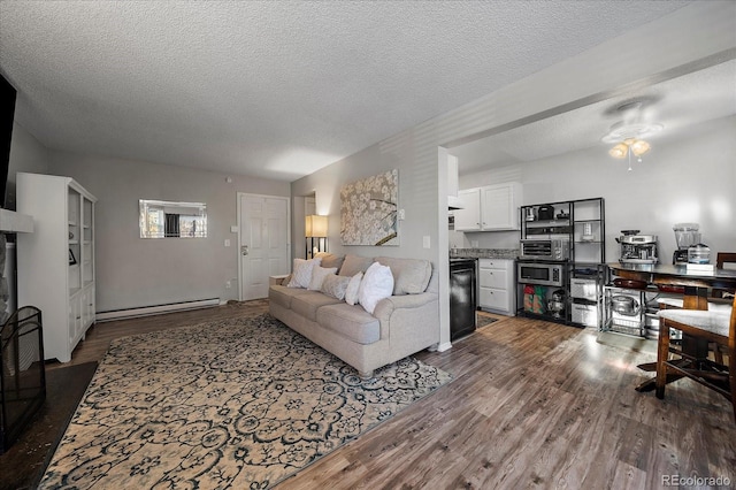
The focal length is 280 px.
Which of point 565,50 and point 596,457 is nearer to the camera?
point 596,457

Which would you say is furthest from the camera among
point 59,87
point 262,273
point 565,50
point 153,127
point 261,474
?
point 262,273

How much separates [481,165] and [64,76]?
505 centimetres

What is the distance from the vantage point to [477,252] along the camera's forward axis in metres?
5.27

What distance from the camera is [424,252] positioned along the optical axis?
10.3 feet

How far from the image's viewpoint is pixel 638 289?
3.12 meters

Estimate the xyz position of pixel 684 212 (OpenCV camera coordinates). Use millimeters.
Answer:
(3819, -395, 3381)

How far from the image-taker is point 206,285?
197 inches

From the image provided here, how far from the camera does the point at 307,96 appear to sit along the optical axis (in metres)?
2.52

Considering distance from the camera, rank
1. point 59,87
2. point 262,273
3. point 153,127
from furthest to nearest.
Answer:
point 262,273, point 153,127, point 59,87

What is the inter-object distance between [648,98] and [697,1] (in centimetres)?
127

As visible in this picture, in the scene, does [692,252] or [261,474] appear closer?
[261,474]

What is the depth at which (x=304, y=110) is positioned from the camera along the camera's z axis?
2807 millimetres

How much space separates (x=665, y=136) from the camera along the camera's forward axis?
3.38m

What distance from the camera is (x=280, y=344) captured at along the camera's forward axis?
309 centimetres

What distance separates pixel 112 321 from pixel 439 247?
15.6 ft

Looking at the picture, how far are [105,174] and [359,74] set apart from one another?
443 centimetres

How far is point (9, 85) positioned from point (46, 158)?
7.10 ft

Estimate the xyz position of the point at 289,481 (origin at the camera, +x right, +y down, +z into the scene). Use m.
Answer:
(-0.38, 1.13, 1.34)

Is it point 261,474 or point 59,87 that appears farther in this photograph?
point 59,87

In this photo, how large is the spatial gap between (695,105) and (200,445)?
4.89m

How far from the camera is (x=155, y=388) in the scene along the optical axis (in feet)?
7.14

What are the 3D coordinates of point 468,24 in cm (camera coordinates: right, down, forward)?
(61, -134, 171)
